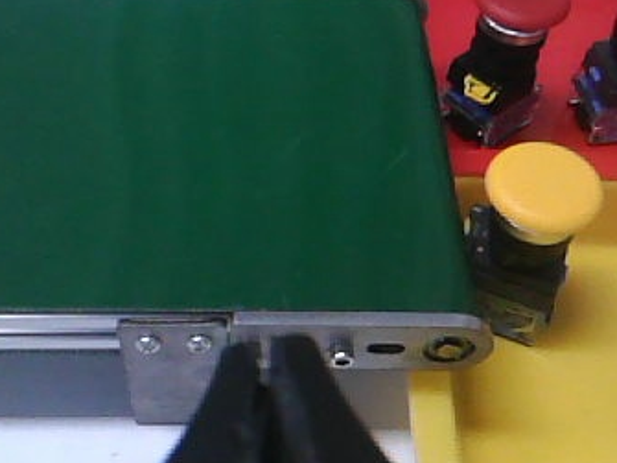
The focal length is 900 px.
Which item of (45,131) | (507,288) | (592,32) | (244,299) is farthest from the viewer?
(592,32)

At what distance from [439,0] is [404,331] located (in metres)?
0.244

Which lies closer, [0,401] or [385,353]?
[385,353]

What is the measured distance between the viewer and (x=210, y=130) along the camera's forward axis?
1.035ft

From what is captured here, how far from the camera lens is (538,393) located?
342 mm

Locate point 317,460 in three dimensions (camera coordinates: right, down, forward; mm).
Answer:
(1, 21, 85)

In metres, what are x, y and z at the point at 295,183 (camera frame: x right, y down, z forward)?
(-0.004, -0.016, 0.304)

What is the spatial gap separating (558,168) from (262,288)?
10.8cm

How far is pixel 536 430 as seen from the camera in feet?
1.094

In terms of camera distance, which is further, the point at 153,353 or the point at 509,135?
the point at 509,135

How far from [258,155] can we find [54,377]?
11.2 centimetres

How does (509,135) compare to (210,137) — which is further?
(509,135)

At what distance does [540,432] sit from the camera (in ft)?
1.093

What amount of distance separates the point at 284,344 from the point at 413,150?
0.210m

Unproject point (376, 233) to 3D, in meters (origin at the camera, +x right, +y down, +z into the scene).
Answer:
(0.022, 0.000, 0.294)

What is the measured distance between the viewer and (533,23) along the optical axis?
34.9 cm

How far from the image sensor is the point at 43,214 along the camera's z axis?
29.0 centimetres

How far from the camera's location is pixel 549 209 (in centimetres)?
29.6

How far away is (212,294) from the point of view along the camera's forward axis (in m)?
0.277

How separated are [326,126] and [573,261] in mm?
126

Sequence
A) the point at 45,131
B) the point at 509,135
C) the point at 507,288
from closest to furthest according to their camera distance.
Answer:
the point at 45,131, the point at 507,288, the point at 509,135

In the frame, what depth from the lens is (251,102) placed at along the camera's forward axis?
324 mm

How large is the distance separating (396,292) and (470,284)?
2.4 cm
